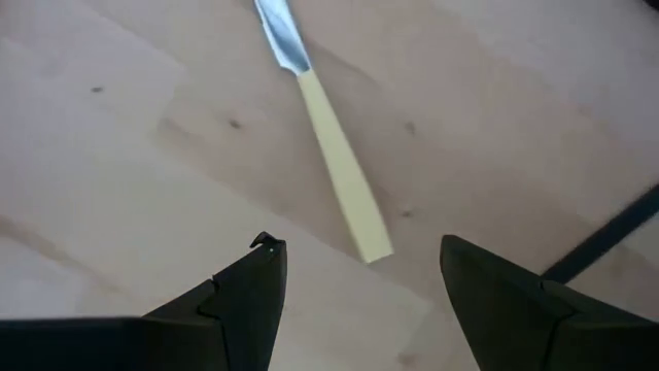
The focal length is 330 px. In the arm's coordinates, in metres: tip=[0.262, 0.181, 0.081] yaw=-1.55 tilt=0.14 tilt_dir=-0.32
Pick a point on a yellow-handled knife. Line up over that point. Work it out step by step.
Yellow-handled knife: at (332, 155)
Going straight down, the gripper lands at: (343, 189)
Gap right in the image ≈ -0.007 m
Gap up in the image ≈ 0.020 m
Image right, in the arm's axes = (cos(yaw), sin(yaw)) = (cos(-1.55), sin(-1.55)) = (0.021, -1.000)
Image up, in the arm's axes = (-sin(yaw), cos(yaw)) = (1.000, 0.021)
Move = gap right × image right + gap up × image up = -0.007 × (0.021, -1.000) + 0.020 × (1.000, 0.021) = (0.020, 0.007) m
New position = tip + move = (0.262, 0.181) + (0.020, 0.007) = (0.282, 0.188) m
Distance to move = √(0.020² + 0.007²) = 0.021 m
Lined up before the move (within 0.02 m)? 0.021 ≥ 0.02, so no
